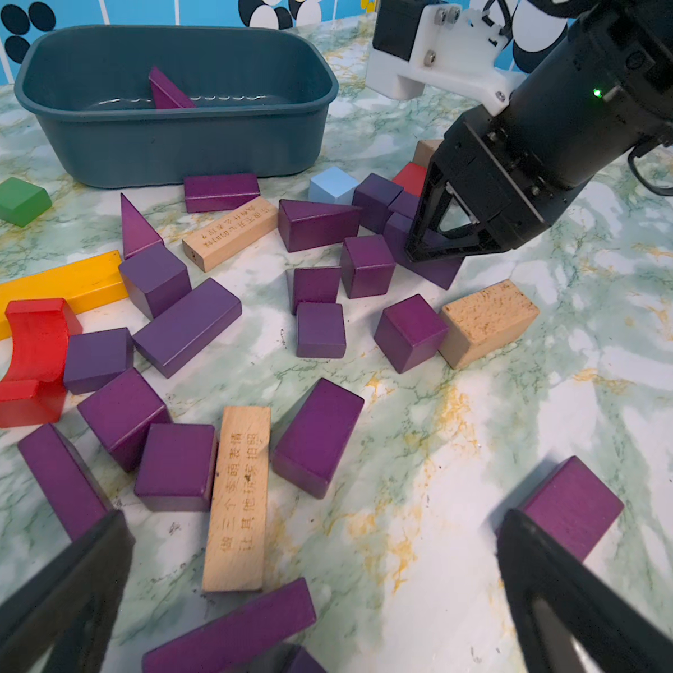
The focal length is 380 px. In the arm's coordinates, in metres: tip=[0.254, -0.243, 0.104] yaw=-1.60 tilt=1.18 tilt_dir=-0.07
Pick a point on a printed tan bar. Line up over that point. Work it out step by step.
Printed tan bar: pixel (239, 496)
Going straight down, the gripper lands at: (291, 574)
Offset right in the picture ≈ -0.023 m
Offset up in the picture ≈ 0.030 m
Picture right, in the arm's axes = (cos(yaw), sin(yaw)) = (cos(-1.60), sin(-1.60)) = (-0.029, -1.000)
Picture up, in the arm's axes = (-sin(yaw), cos(yaw)) = (1.000, -0.029)
Move = offset right × picture right + offset up × picture up = -0.023 × (-0.029, -1.000) + 0.030 × (1.000, -0.029) = (0.031, 0.022) m
Target = tip + move = (0.254, -0.243) + (0.031, 0.022) = (0.285, -0.221) m
Length of the move = √(0.031² + 0.022²) = 0.038 m
Lined up to begin with (within 0.02 m)? 0.038 ≥ 0.02, so no
